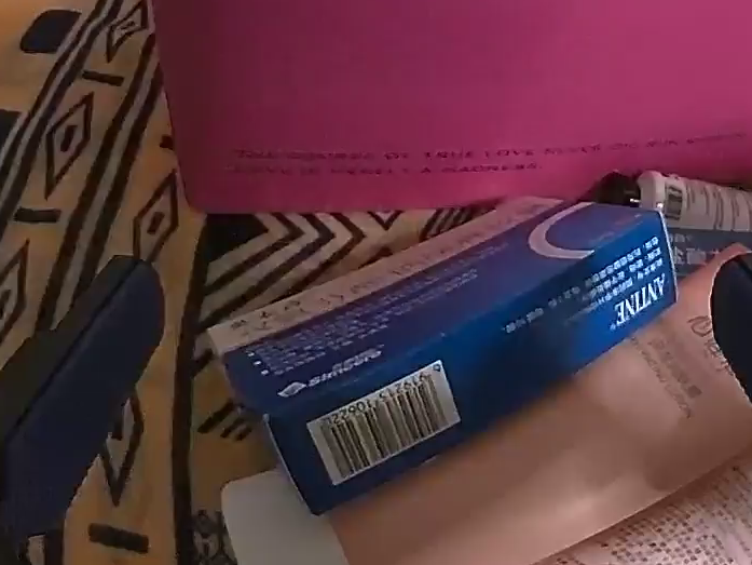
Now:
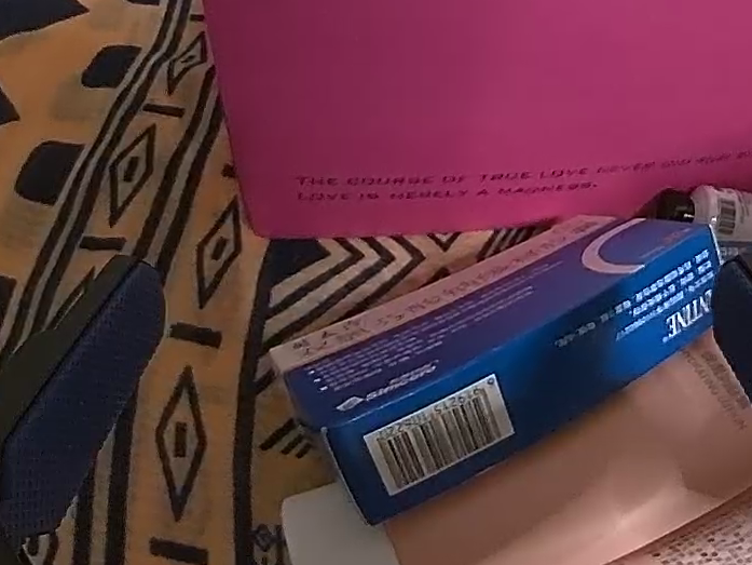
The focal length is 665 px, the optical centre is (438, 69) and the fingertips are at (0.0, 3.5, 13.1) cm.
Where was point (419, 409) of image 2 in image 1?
[364, 395]
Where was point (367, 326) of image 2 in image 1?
[308, 307]
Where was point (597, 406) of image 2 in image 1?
[544, 394]
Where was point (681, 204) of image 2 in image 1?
[627, 189]
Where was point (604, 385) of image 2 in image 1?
[552, 372]
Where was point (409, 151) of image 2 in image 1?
[353, 126]
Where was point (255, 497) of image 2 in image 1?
[194, 481]
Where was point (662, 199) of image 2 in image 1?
[609, 183]
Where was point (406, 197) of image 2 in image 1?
[347, 173]
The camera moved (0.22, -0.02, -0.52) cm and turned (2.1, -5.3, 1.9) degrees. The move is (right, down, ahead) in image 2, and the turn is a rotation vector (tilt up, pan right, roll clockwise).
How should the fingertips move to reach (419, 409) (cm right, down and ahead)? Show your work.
Match in image 1: (364, 395)
Lens distortion: too large to triangulate
Depth ≈ 12.1 cm
Right of the camera ≈ -0.4 cm
Down from the camera ≈ 6.8 cm
Offset = (right, down, depth) - fingertips = (-0.4, 6.8, 12.1) - (0.0, 3.5, 13.1) = (-0.4, 3.3, -1.0) cm
If I closed now, would that point be between the fingertips? no
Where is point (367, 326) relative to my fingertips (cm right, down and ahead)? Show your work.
Match in image 1: (308, 307)
Lens distortion: too large to triangulate
Depth ≈ 16.3 cm
Right of the camera ≈ -1.9 cm
Down from the camera ≈ 6.7 cm
Offset = (right, down, depth) - fingertips = (-1.9, 6.7, 16.3) - (0.0, 3.5, 13.1) = (-1.9, 3.2, 3.2) cm
If I closed now, would that point be between the fingertips? no
